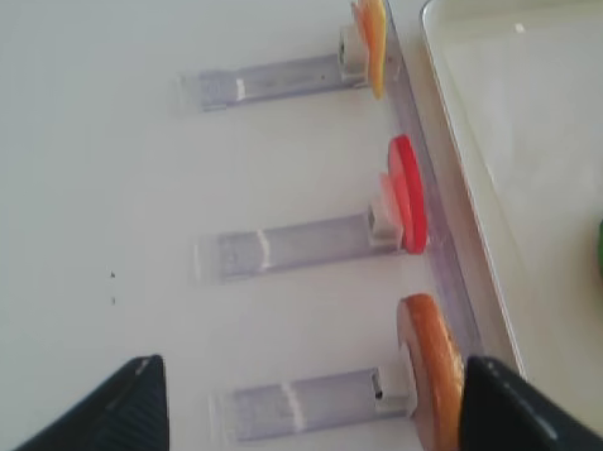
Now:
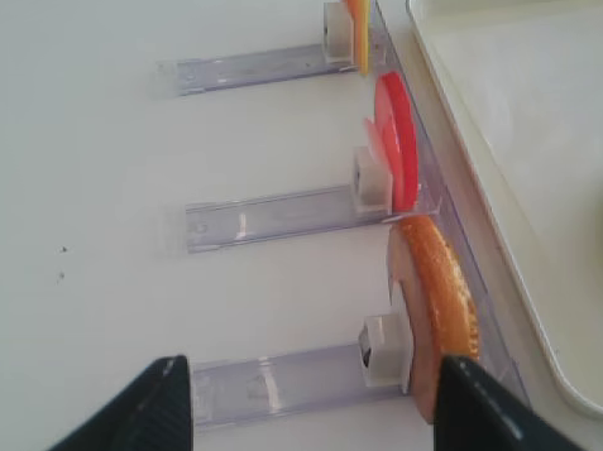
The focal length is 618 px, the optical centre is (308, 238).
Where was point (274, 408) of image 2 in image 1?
[299, 427]
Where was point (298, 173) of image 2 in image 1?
[317, 200]
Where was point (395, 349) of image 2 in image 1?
[401, 394]
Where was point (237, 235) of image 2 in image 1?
[263, 265]
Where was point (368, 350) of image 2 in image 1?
[380, 392]
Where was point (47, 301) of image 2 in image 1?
[104, 326]
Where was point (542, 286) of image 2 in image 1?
[526, 319]
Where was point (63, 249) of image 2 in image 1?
[112, 275]
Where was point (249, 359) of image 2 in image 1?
[277, 383]
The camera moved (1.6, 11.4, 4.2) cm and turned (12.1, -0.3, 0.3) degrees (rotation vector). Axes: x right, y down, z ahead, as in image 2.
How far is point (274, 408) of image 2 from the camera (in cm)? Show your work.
In image 1: (299, 427)
Lens distortion: small
Without the rotation = (299, 427) rotated by (-12.1, 0.3, -0.3) degrees = (303, 582)
Parallax in y = 582 - 408 = 174 px
Pixels from centre = 582 - 238 = 344 px
Depth = (focal length * move down - pixels from centre * move ahead) / parallax = (618 * 11.4 - 344 * 4.2) / 174 = (7045.2 - 1444.8) / 174 = 5600.4 / 174 = 32.2 cm
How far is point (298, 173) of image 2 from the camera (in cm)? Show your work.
In image 1: (317, 200)
Lens distortion: small
Without the rotation = (317, 200) rotated by (-12.1, 0.3, -0.3) degrees = (320, 331)
Parallax in y = 331 - 173 = 158 px
Pixels from centre = 331 - 238 = 93 px
Depth = (focal length * move down - pixels from centre * move ahead) / parallax = (618 * 11.4 - 93 * 4.2) / 158 = (7045.2 - 390.6) / 158 = 6654.6 / 158 = 42.1 cm
